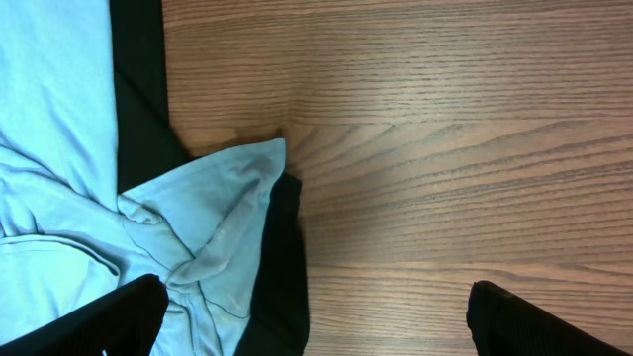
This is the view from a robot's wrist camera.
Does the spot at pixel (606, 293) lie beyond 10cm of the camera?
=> Yes
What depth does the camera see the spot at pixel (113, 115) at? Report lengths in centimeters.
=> 26.4cm
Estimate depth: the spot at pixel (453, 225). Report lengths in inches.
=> 10.7in
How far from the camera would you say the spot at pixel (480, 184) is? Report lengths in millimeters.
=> 265mm
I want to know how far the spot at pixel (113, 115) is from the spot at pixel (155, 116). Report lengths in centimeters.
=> 3.4cm
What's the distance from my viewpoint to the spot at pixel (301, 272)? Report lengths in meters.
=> 0.287m
